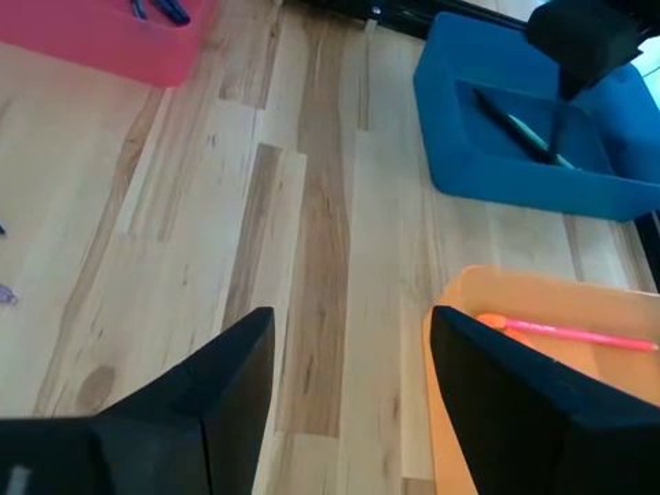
(1) At what distance from the camera does the surface at (241, 134) appear? Answer in cm.
Solution: 38.7
(2) At what distance from the camera does the surface at (271, 66) appear? Answer in cm.
Solution: 43.8
(3) At what distance from the camera does the surface at (645, 168) appear? Answer in cm.
Solution: 47.9
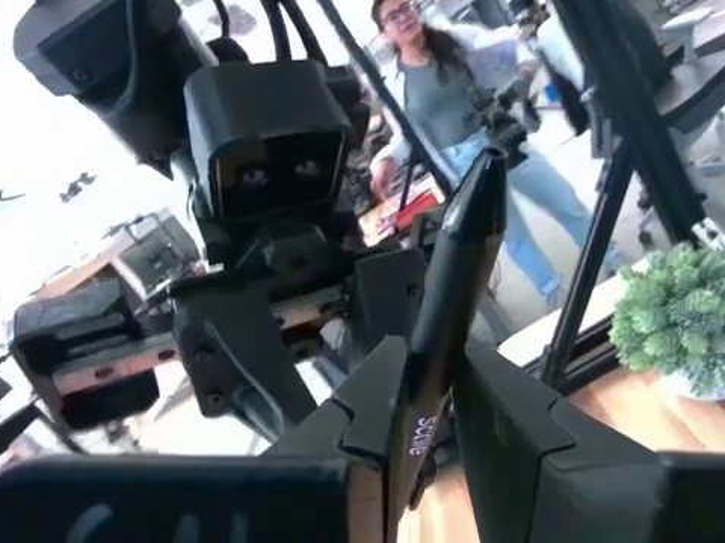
(4) At what distance from the camera does the surface at (715, 91) appear? Answer in cm.
Solution: 243.6
(5) At what distance from the camera does the surface at (681, 424) appear? Answer in cm.
Solution: 45.5
(6) At what distance from the camera does the surface at (706, 95) appear? Answer in cm.
Solution: 243.4
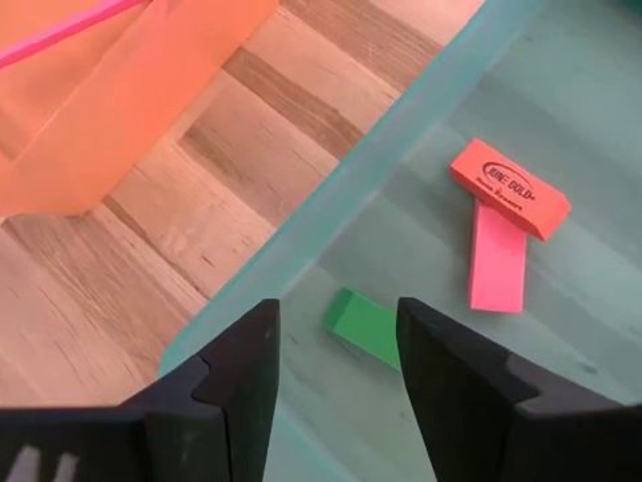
(7) At what distance from the camera does the surface at (28, 271) appear? Answer in cm.
Solution: 20.8
(8) At what distance from the camera does the surface at (438, 431) appear? Answer in cm.
Solution: 8.2
(9) At what distance from the camera does the surface at (30, 43) appear? Answer in cm.
Solution: 21.3
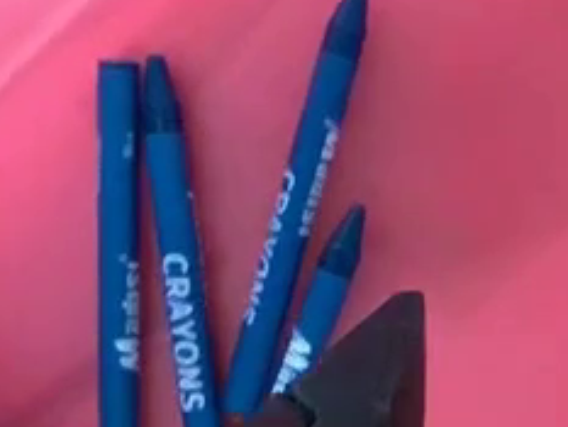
(10) At what distance from the camera does the surface at (279, 289) appear? Answer in cm.
Solution: 16.1
(11) At what distance from the camera does the surface at (432, 101) appear? Answer in cm.
Solution: 15.6
(12) At what distance from the camera does the surface at (145, 89) appear? Answer in cm.
Solution: 16.3
